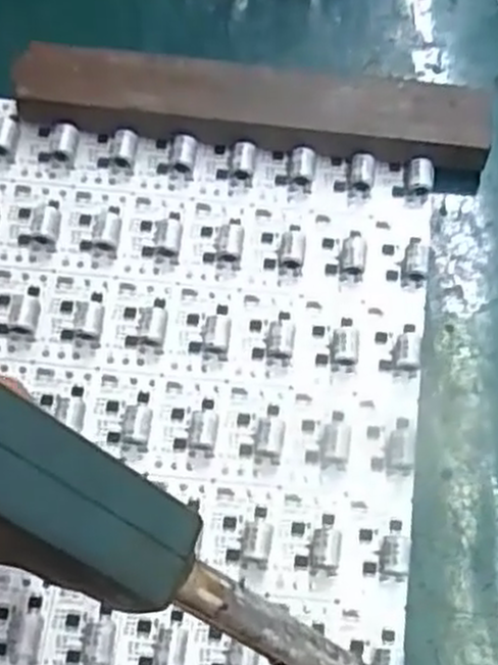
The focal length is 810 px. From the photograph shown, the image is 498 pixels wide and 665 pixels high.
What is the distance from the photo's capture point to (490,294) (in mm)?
329

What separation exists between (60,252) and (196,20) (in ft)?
0.440

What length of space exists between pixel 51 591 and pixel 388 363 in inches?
6.02

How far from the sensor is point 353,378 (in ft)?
1.043

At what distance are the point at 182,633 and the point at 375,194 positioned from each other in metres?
0.194

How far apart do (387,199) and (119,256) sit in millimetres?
115

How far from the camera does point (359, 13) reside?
15.26 inches

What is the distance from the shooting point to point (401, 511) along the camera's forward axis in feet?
0.970

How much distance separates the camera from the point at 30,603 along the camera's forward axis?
29.5 centimetres

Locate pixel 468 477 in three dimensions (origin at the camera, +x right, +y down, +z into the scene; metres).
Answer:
(0.085, 0.056, 0.301)

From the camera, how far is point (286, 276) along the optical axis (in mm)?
336

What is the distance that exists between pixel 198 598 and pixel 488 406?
0.153 metres

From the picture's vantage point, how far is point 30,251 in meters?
0.348

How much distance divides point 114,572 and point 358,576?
12.8 centimetres

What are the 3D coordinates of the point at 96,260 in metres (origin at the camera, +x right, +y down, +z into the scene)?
(-0.062, -0.028, 0.347)

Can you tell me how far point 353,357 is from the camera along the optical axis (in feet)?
1.028

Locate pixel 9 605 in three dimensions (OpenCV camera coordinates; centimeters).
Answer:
(-8.5, 9.9, 29.6)

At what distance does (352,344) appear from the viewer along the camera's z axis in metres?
0.314

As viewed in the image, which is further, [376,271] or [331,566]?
[376,271]
